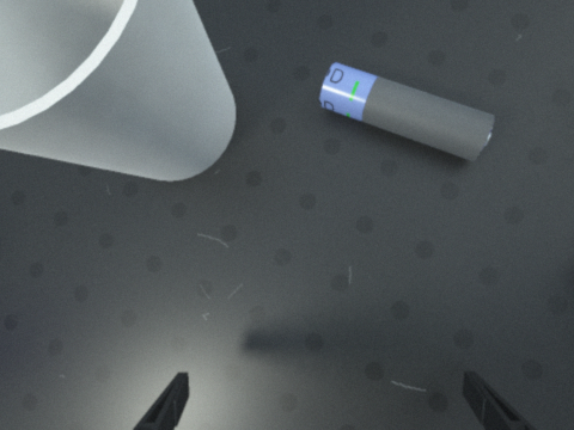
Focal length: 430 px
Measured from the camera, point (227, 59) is 20 cm away.
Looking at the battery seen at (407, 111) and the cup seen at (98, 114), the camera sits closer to the cup.
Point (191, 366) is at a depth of 18 cm.
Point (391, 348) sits 16 cm from the camera.
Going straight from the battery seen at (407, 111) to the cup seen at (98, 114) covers 11 cm.
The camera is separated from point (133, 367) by 18 cm.
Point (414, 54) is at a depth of 18 cm.
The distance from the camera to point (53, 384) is 19 cm.
